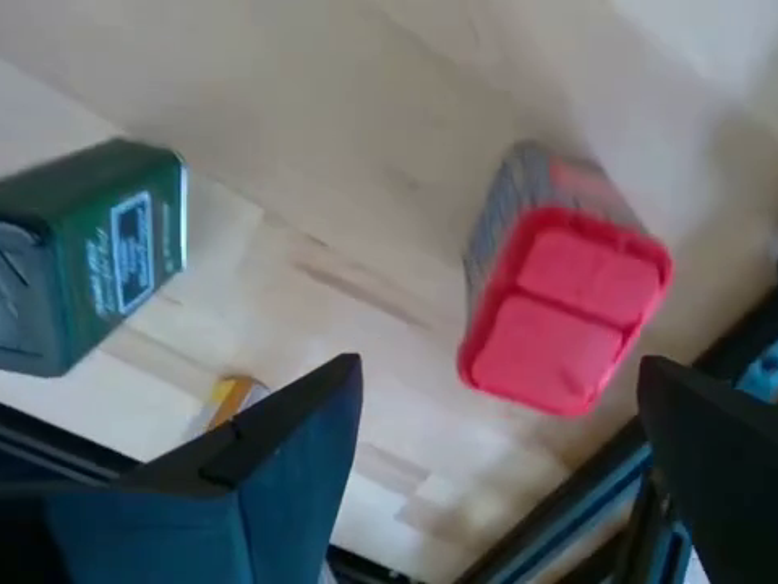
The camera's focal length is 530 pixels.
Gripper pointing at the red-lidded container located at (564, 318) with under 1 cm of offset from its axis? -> no
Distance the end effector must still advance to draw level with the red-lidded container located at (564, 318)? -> 4.6 cm
